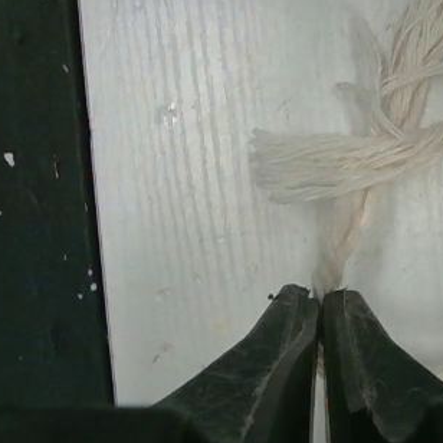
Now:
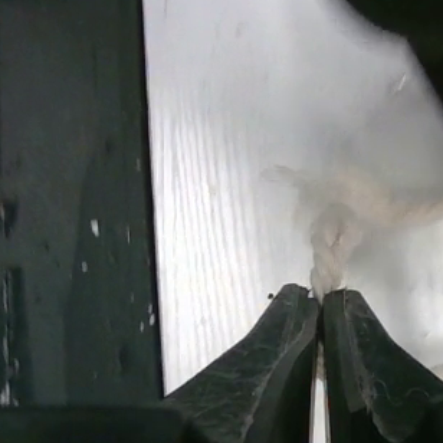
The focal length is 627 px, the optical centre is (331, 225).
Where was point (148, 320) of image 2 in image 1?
[89, 286]
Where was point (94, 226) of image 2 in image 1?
[8, 158]
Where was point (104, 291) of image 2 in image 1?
[26, 247]
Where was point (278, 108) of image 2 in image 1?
out of view
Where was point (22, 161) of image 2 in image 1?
out of view
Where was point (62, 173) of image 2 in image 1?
out of view
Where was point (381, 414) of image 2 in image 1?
on the gripper
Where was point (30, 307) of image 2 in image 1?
out of view
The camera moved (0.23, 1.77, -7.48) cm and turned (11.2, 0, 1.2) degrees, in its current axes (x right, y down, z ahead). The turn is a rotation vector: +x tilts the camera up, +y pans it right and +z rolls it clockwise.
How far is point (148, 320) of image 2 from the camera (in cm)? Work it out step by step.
Same point in image 1: (89, 286)
Lens distortion: small
Corrected for the turn = (89, 286) rotated by (-11.2, 0, -1.2) degrees = (82, 419)
Disparity in y = 419 - 320 = 99 px
Pixels from centre = 419 - 225 = 194 px
Depth = (focal length * move down - pixels from centre * move ahead) / disparity = (627 * 1.77 - 194 * (-7.48)) / 99 = (1109.79 - (-1451.12)) / 99 = 2560.91 / 99 = 25.9 cm
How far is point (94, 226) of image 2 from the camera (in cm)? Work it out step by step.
Same point in image 1: (8, 158)
Lens distortion: small
Corrected for the turn = (8, 158) rotated by (-11.2, 0, -1.2) degrees = (8, 288)
Disparity in x = 8 - 94 = -86 px
Pixels from centre = 8 - 331 = -323 px
Depth = (focal length * move right - pixels from centre * move ahead) / disparity = (627 * 0.23 - (-323) * (-7.48)) / (-86) = (144.21 - 2416.04) / (-86) = -2271.83 / (-86) = 26.4 cm
